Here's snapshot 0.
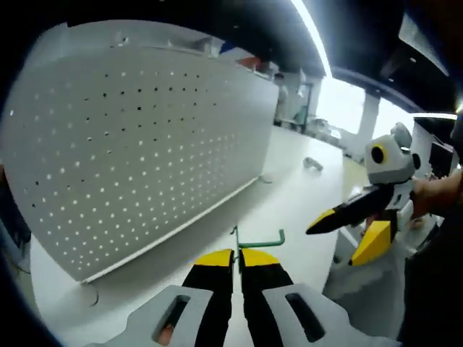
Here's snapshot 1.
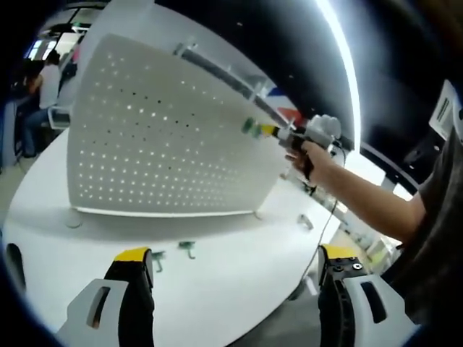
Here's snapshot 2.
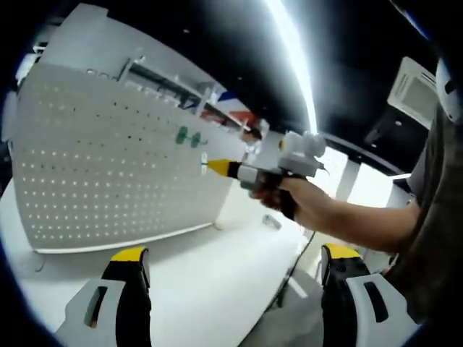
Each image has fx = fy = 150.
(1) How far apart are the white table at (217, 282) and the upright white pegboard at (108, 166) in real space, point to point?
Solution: 37.5 cm.
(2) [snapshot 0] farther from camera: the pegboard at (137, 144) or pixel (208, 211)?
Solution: Pixel (208, 211).
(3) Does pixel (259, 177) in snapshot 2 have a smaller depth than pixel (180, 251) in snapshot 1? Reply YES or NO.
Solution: YES.
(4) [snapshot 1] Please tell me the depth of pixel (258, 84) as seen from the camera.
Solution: 248.1 cm.
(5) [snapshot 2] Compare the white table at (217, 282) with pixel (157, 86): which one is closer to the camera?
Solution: The white table at (217, 282).
